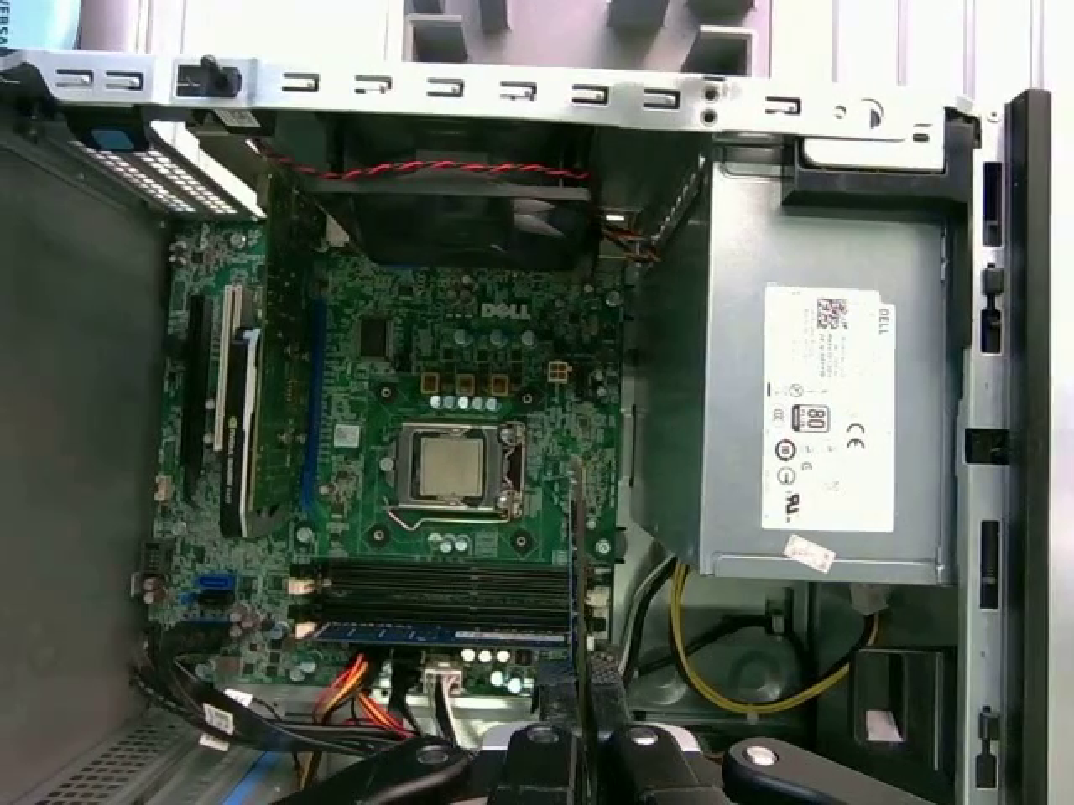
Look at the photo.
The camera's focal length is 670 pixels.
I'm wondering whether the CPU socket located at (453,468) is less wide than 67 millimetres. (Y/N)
Y.
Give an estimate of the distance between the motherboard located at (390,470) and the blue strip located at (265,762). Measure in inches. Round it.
6 inches.
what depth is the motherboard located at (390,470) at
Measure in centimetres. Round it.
35 centimetres.
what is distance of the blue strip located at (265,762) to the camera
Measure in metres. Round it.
0.30 metres.
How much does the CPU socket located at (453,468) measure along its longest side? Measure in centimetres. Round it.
7 centimetres.
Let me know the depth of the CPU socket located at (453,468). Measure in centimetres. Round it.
35 centimetres.
